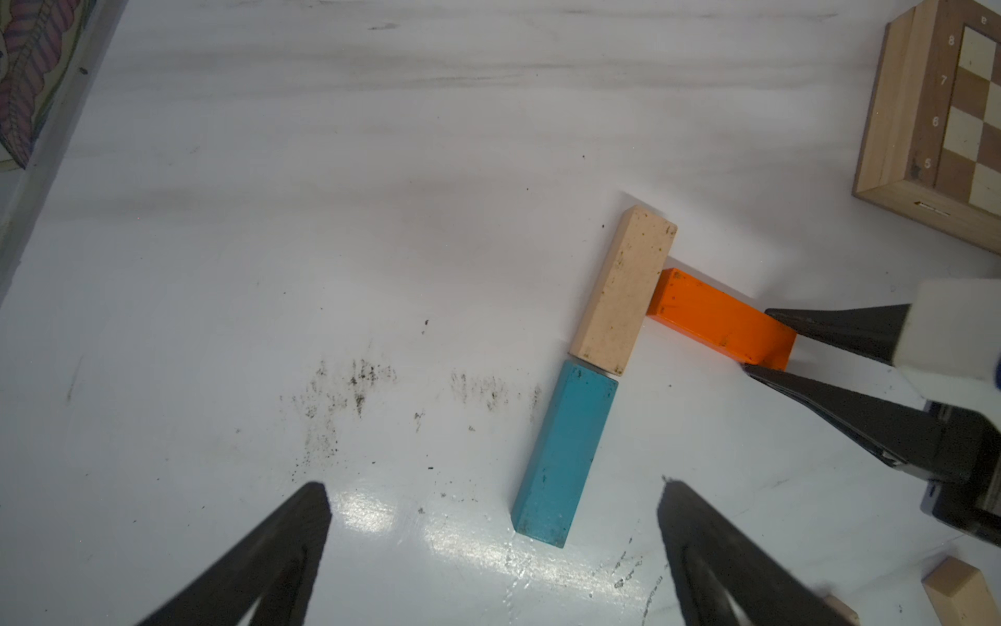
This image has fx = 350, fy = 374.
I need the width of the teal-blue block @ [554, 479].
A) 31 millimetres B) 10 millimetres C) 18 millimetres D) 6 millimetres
A
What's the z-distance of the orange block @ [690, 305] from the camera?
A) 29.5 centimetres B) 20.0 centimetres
B
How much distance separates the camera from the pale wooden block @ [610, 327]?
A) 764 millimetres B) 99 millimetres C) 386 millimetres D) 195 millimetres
D
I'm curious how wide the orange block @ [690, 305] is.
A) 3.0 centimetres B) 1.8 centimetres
A
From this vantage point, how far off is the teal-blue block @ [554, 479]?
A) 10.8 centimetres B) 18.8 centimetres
B
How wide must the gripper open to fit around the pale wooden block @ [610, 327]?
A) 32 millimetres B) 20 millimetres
A
